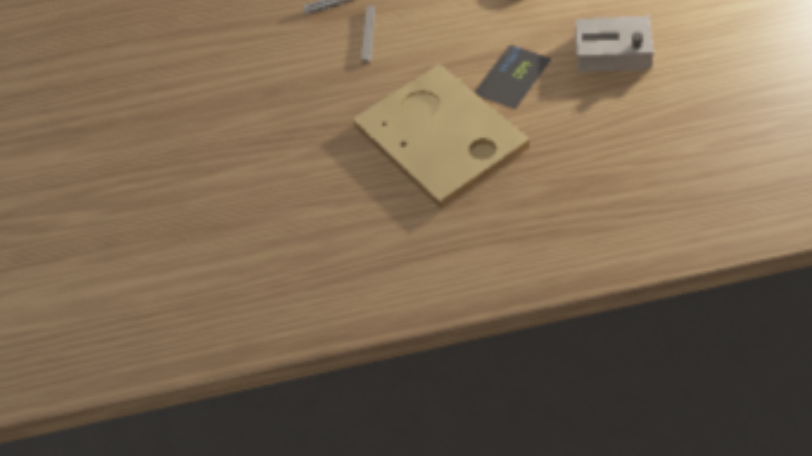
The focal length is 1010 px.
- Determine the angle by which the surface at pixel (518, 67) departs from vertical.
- 90°
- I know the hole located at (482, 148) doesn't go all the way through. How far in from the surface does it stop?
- 0.010 metres
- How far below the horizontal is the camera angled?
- 53°
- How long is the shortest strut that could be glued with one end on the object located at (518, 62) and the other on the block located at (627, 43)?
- 0.028 metres
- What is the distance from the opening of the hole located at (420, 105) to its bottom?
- 0.004 metres
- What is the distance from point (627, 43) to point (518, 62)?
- 0.122 metres
